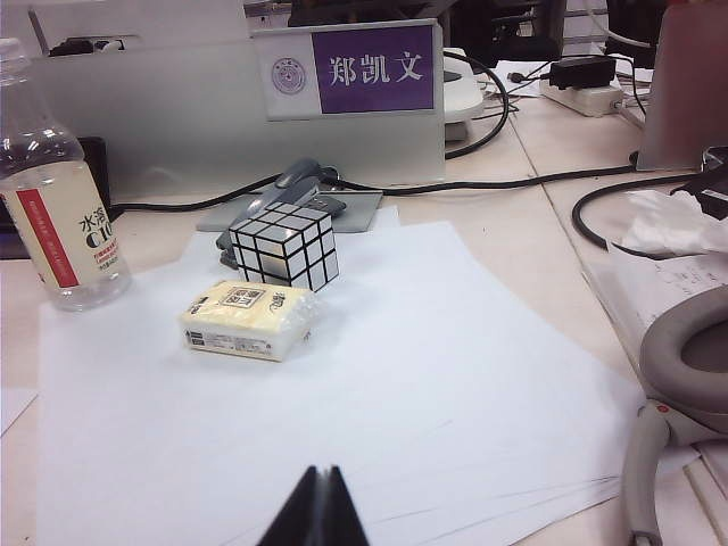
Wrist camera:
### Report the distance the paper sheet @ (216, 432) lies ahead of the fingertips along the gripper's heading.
5.6in

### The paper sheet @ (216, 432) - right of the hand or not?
no

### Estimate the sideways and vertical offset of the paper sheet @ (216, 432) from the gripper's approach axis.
left by 3.3in and down by 6.1in

